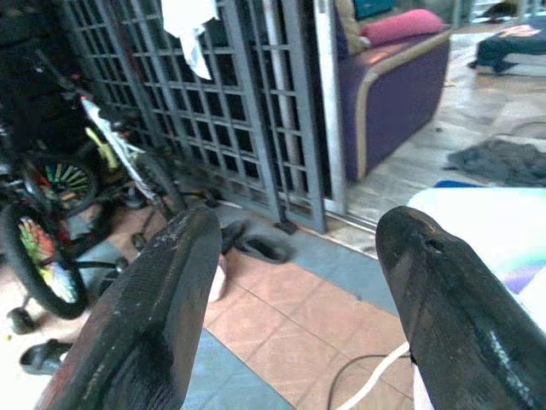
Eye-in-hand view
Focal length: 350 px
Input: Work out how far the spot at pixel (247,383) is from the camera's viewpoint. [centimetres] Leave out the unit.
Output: 87.2
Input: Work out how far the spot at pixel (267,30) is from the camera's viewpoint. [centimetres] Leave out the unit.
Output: 96.3
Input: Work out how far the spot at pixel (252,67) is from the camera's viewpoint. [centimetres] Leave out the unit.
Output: 100.4
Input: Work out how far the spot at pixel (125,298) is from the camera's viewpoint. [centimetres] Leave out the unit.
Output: 6.1
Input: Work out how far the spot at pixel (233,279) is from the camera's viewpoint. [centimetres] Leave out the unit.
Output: 113.7
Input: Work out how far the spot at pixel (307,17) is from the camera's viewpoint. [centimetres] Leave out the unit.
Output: 95.0
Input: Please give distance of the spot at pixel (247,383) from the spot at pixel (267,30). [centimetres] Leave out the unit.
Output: 94.7
